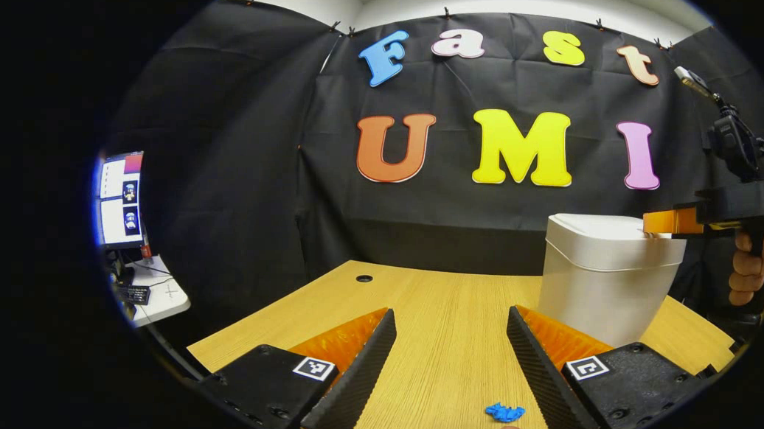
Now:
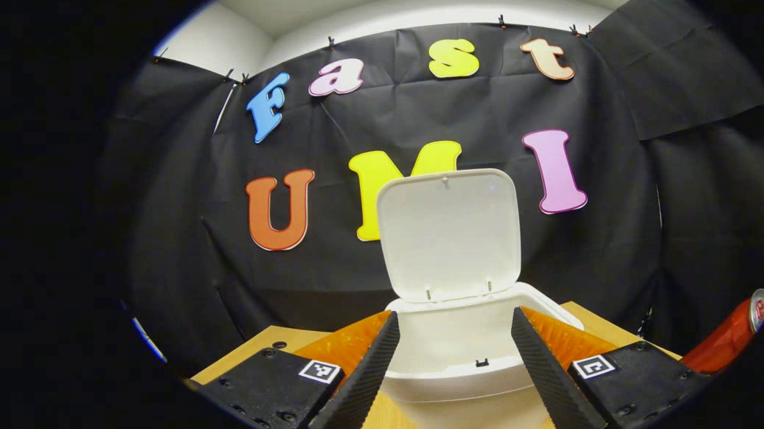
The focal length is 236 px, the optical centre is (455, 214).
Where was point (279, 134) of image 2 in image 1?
[397, 82]
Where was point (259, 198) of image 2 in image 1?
[372, 133]
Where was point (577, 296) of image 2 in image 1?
hidden
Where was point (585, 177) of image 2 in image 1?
[659, 166]
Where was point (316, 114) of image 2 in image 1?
[439, 70]
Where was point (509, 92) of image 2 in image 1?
[607, 85]
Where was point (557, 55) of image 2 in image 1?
[645, 63]
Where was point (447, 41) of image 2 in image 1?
[557, 33]
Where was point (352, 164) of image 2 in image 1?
[476, 116]
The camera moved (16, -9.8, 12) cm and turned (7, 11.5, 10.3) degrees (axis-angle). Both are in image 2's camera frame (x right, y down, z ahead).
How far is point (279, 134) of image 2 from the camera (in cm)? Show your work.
Same point in image 1: (397, 82)
Lens distortion: too large to triangulate
Depth ≈ 58.4 cm
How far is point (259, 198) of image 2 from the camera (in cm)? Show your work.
Same point in image 1: (372, 133)
Lens distortion: too large to triangulate
Depth ≈ 55.4 cm
